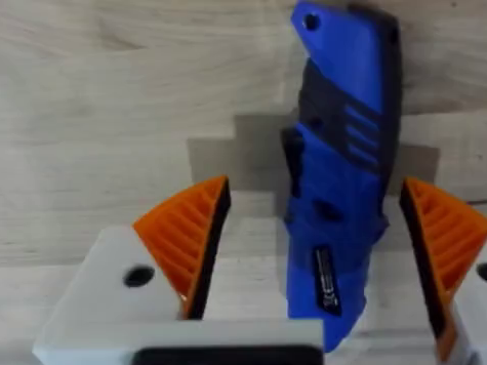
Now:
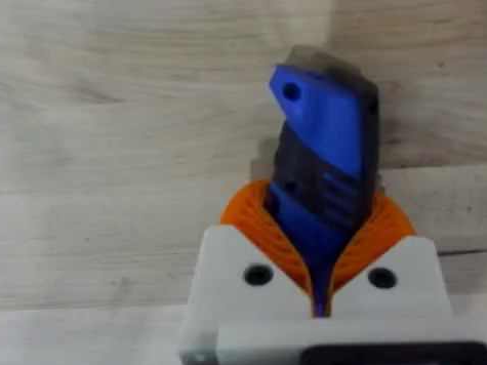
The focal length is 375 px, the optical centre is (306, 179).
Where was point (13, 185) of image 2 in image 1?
[36, 135]
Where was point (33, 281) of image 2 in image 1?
[53, 236]
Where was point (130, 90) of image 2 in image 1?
[151, 36]
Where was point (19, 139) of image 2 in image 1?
[43, 88]
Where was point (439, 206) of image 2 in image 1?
[451, 154]
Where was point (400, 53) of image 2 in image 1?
out of view
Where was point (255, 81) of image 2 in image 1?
[272, 25]
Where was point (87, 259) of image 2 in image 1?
[106, 213]
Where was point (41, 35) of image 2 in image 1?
out of view
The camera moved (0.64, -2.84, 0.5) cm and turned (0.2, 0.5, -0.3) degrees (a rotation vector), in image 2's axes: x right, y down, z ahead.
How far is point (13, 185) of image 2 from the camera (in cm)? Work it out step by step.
Same point in image 1: (36, 135)
Lens distortion: small
Without the rotation = (36, 135) rotated by (-0.2, -0.5, 0.3) degrees = (31, 135)
Shift in y = 135 - 185 = -50 px
Pixels from centre = 135 - 179 = -44 px
Depth = (focal length × move down - pixels from centre × move ahead) / shift = (375 × (-2.84) - (-44) × 0.5) / (-50) = (-1065 - (-22)) / (-50) = -1043 / (-50) = 20.9 cm
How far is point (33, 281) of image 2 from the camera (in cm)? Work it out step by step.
Same point in image 1: (53, 236)
Lens distortion: small
Without the rotation = (53, 236) rotated by (-0.2, -0.5, 0.3) degrees = (48, 236)
Shift in y = 236 - 281 = -45 px
Pixels from centre = 236 - 179 = 57 px
Depth = (focal length × move down - pixels from centre × move ahead) / shift = (375 × (-2.84) - 57 × 0.5) / (-45) = (-1065 - 28.5) / (-45) = -1093.5 / (-45) = 24.3 cm
